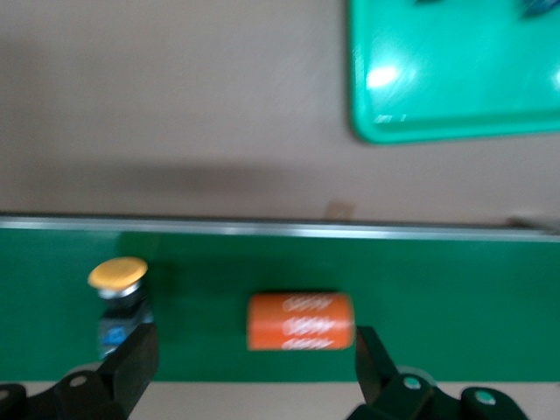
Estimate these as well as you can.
How far is the green tray near (x=446, y=69) displaced sideways from the gripper fingers? I need it in centimetres. Round it.
17 right
You're trying to reach the yellow-orange button near (x=117, y=275). Move left or right?
left
depth of the green tray near (x=446, y=69)
I need it in centimetres. Round it.
32
Along the tool's pointing axis, how far past the tip is the yellow-orange button near (x=117, y=275)? I need it in centimetres. Round it.
10
